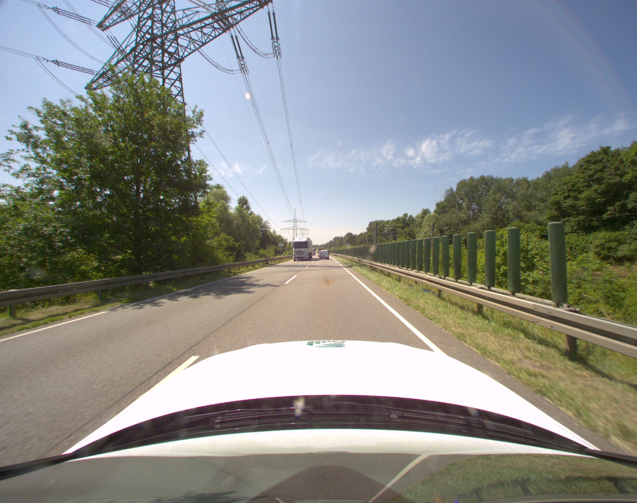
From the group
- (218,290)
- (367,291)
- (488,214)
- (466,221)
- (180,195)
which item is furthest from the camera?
(466,221)

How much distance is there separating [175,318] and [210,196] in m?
13.6

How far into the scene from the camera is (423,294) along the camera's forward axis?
755 centimetres

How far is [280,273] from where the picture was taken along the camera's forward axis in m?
17.1

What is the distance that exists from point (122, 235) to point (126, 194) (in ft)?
5.79

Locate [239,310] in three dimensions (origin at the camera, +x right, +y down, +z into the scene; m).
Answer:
(-2.19, 1.56, 6.23)

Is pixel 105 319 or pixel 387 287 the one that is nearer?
pixel 105 319

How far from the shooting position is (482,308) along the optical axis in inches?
208

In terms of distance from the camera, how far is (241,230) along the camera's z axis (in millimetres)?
43606

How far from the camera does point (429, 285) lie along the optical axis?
747 centimetres

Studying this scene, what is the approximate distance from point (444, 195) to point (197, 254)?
219 ft

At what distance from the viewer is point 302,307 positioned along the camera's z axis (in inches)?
256

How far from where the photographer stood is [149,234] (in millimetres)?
12401

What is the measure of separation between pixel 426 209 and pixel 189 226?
256ft

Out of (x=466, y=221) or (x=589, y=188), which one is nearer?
(x=589, y=188)

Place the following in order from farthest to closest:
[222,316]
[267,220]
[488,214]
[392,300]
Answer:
[267,220] → [488,214] → [392,300] → [222,316]

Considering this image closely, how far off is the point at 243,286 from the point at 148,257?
18.8 feet

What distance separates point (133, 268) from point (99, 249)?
3.13 metres

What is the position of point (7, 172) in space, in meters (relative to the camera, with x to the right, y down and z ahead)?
(-11.26, -2.76, 8.52)

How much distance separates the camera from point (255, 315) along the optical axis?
582 centimetres

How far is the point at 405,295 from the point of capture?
7.61 meters

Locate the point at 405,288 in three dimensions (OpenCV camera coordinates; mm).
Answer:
(3050, 1384, 8777)

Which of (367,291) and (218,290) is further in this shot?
(218,290)
